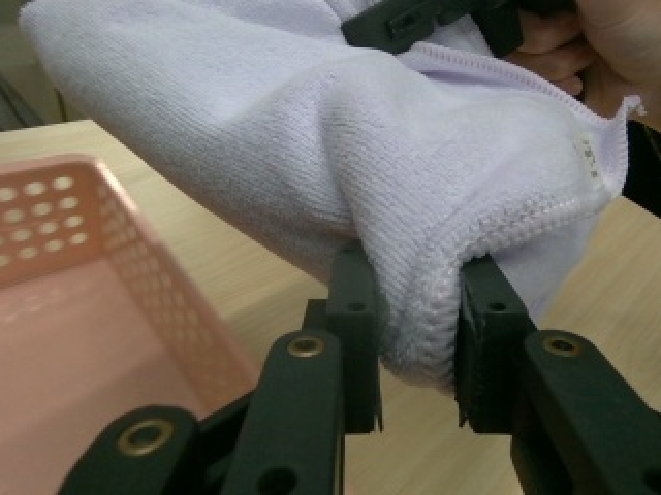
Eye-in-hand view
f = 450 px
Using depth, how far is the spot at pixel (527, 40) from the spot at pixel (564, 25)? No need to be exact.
20mm
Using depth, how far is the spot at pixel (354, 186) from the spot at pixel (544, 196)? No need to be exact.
41mm
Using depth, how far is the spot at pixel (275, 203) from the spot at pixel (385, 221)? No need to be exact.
28mm
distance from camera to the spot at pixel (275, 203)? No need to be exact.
105mm
